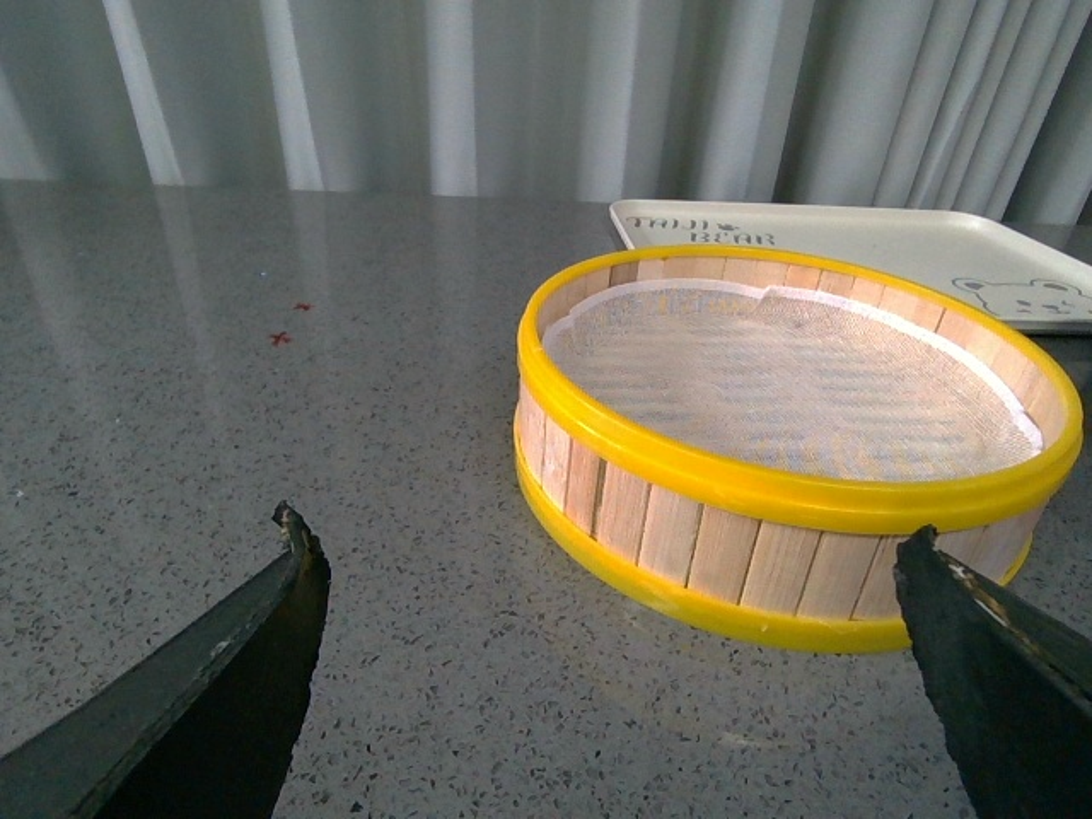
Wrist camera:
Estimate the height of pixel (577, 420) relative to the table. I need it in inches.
2.4
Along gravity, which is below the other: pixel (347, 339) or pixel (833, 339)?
pixel (347, 339)
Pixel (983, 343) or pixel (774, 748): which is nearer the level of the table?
pixel (774, 748)
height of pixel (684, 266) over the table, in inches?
2.3
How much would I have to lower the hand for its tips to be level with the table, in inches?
4.3
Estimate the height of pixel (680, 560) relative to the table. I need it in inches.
1.1
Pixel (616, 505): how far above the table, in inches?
1.5
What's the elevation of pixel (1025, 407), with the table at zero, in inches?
1.8
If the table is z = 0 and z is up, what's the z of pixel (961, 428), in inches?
1.1
